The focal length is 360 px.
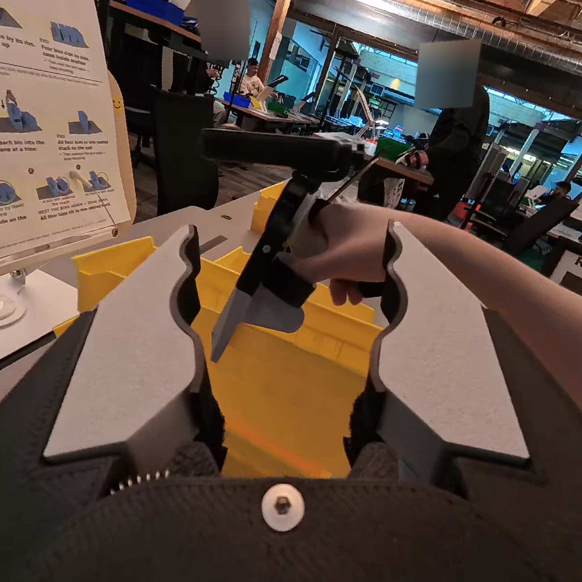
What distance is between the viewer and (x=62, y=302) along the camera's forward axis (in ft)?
1.803

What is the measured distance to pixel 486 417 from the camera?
6.8cm

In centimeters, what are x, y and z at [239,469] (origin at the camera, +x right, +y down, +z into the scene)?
(-4.5, 15.0, 33.2)

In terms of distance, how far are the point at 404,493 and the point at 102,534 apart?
41 millimetres

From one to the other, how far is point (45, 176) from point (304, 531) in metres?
0.484

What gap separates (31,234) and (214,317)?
26.4cm

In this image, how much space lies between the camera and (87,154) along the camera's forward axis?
0.455 meters

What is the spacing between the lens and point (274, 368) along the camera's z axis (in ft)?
0.941

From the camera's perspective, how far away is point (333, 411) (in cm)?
28.6

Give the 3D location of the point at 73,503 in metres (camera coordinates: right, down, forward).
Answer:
(-0.033, 0.031, 0.058)

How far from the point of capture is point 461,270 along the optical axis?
10.05 inches

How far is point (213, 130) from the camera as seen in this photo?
27.0cm

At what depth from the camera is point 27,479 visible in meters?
0.061

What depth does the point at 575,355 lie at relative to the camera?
25.0 cm

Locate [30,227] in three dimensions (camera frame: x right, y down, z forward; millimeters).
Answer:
(-289, -74, 399)
